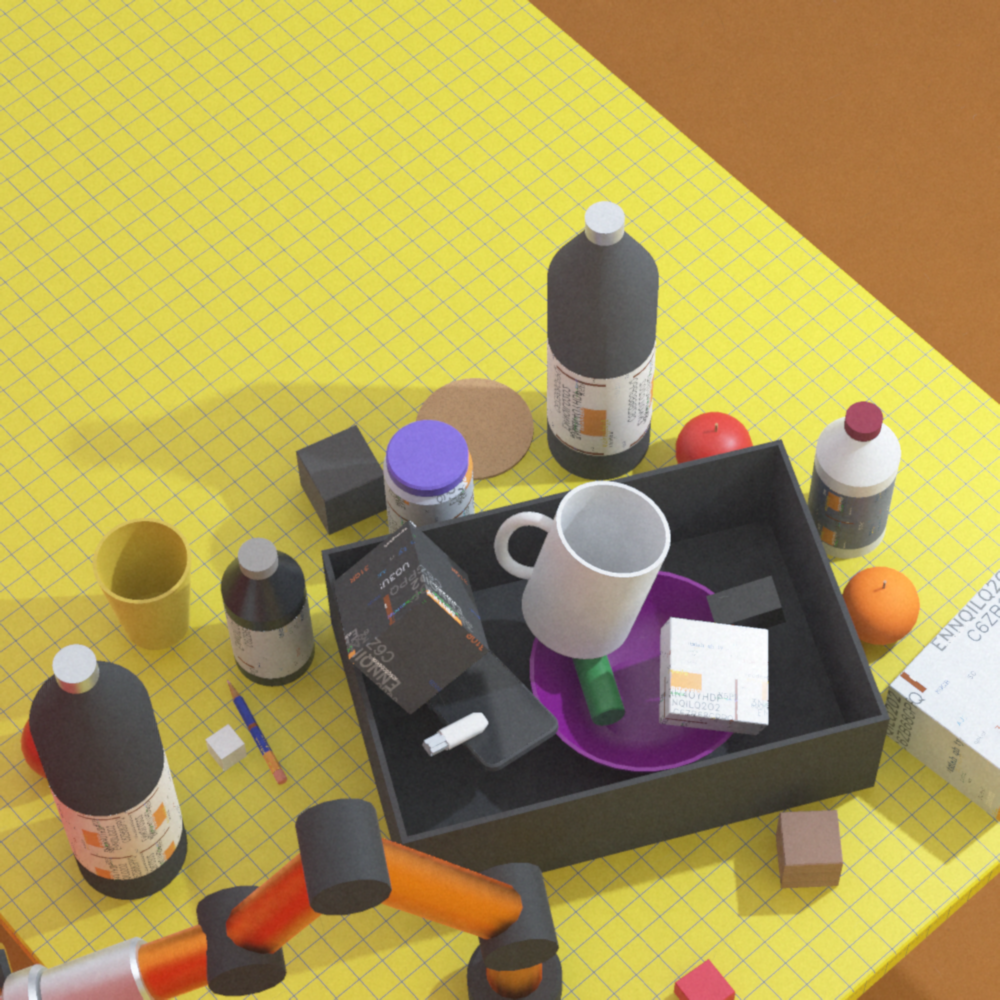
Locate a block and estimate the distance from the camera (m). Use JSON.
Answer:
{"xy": [342, 479], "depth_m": 2.309}

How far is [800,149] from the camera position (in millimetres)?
3349

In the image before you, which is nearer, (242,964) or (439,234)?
(242,964)

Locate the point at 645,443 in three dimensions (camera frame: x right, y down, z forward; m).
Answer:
(0.123, -0.048, 2.364)

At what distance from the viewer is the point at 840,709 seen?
225.0 cm

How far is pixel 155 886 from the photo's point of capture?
2.172m

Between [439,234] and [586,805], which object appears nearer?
[586,805]

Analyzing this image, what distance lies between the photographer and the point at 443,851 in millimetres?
2101

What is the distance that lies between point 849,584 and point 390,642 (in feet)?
1.333

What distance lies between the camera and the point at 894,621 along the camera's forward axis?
224.2 cm

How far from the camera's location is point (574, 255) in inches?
84.96

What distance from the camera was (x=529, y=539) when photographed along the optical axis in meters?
2.265

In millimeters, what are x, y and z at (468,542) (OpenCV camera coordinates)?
(-25, 34, 2242)

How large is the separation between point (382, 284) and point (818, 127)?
1044 mm

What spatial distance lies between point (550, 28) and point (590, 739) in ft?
2.456

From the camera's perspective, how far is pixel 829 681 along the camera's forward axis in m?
2.265

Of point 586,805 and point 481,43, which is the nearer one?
point 586,805

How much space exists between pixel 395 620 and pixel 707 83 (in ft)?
4.882
